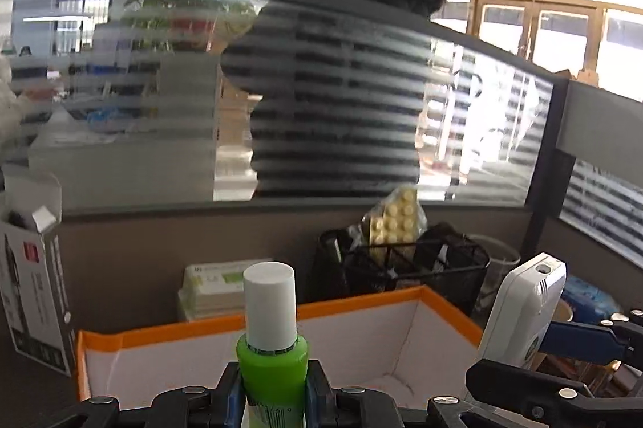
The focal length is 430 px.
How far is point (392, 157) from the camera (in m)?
0.463
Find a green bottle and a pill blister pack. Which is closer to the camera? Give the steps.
Green bottle: pixel (274, 388), depth ≈ 11.4 cm
Pill blister pack: pixel (394, 223), depth ≈ 47.7 cm
Depths: 11.4 < 47.7
Closer to the camera: green bottle
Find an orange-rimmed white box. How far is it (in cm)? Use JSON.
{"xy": [334, 317], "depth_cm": 33.6}
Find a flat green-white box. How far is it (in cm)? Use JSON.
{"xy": [214, 285], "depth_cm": 40.1}
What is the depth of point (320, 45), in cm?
36.9
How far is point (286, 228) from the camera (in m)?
0.445
